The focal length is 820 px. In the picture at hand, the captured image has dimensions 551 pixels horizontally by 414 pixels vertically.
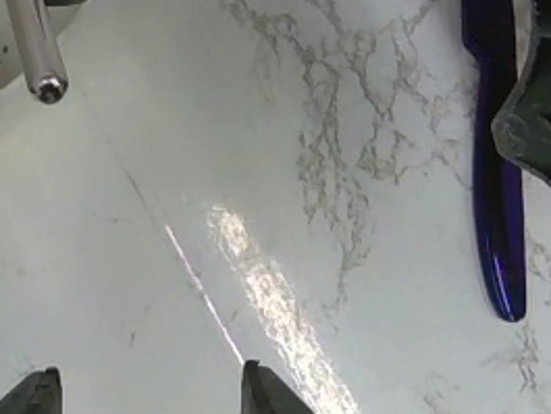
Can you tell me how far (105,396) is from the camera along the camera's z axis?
10.78 inches

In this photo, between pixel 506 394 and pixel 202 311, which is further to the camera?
pixel 506 394

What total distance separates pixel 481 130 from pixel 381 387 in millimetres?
101

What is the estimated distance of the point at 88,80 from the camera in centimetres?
27.6

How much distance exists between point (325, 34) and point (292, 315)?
100 millimetres

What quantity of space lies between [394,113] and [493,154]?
40 mm

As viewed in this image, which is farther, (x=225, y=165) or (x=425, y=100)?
(x=425, y=100)

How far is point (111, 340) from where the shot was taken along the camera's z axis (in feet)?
0.903

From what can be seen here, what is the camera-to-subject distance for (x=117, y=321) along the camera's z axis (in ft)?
0.906

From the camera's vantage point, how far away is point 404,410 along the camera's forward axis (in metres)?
0.303

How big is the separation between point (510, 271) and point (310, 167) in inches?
3.30

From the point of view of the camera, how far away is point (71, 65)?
27.5 centimetres

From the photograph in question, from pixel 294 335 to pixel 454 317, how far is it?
61 millimetres

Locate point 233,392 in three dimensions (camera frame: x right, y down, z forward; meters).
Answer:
(-0.015, 0.066, 0.286)

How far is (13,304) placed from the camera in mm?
267

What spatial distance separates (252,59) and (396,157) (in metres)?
0.062

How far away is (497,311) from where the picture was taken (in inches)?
12.31

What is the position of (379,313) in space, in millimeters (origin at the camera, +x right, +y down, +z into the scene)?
(37, 39, 302)

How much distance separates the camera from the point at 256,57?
293 mm

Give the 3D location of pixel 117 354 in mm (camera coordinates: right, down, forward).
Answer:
(-55, 51, 276)
